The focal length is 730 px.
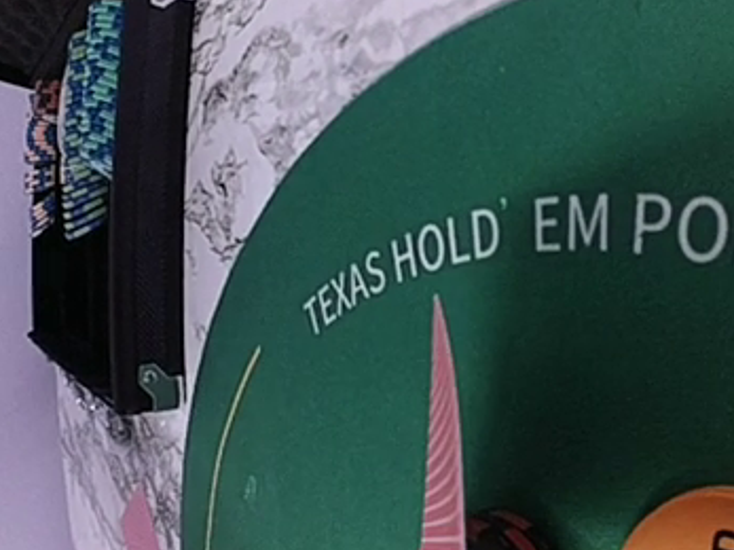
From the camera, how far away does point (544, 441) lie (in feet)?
0.45

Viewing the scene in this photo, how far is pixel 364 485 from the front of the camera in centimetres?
19.3

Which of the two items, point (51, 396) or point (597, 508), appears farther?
point (51, 396)

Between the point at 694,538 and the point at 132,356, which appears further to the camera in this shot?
the point at 132,356

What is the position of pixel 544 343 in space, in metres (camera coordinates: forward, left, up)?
(0.138, -0.034, -0.013)

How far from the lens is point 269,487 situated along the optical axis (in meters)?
0.24

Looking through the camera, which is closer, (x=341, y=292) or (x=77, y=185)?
(x=341, y=292)

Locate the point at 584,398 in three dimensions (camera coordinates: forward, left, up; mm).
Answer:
(129, -40, -23)

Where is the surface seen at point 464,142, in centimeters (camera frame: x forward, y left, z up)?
(15.8, -2.1, 2.9)

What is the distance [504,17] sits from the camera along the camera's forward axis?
0.480ft

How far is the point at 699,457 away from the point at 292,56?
180 mm

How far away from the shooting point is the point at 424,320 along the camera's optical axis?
17.0 centimetres

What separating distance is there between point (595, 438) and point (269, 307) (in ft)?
0.45

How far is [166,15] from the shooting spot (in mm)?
311

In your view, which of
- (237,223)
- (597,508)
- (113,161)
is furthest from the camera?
(113,161)

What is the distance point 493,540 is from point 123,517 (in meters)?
0.38

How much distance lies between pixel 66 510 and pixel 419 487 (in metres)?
0.65

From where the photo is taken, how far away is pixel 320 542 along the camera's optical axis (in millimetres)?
215

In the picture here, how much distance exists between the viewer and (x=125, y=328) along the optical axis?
1.003ft

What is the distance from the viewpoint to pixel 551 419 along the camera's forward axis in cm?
13.6

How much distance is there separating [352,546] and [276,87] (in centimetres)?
15.0

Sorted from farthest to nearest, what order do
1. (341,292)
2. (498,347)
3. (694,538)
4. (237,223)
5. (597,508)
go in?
1. (237,223)
2. (341,292)
3. (498,347)
4. (597,508)
5. (694,538)

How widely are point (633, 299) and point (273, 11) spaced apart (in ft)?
0.59
